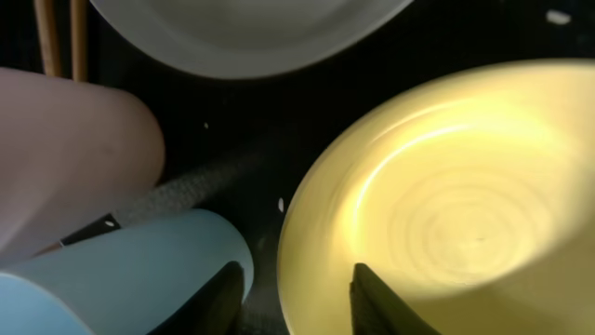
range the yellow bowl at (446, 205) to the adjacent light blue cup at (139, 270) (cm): 11.1
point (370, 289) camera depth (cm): 7.3
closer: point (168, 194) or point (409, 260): point (409, 260)
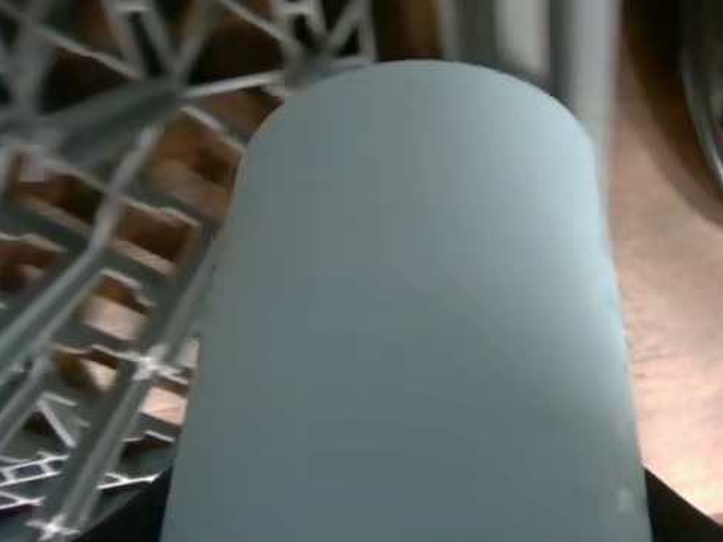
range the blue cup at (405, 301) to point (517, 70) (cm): 8.2
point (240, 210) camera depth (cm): 8.7
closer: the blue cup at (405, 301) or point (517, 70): blue cup at (405, 301)
